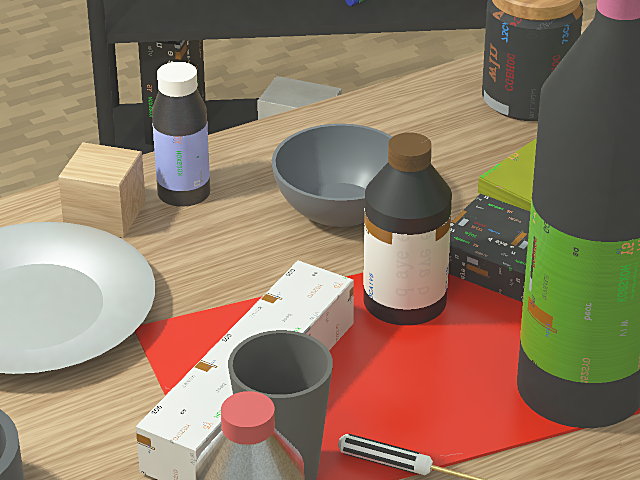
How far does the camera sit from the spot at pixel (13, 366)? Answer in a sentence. The spot at pixel (13, 366) sits about 123 cm away.
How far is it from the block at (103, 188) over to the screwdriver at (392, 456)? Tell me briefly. Somewhere around 34 cm.
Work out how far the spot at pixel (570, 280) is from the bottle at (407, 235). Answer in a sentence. I get 15 cm.
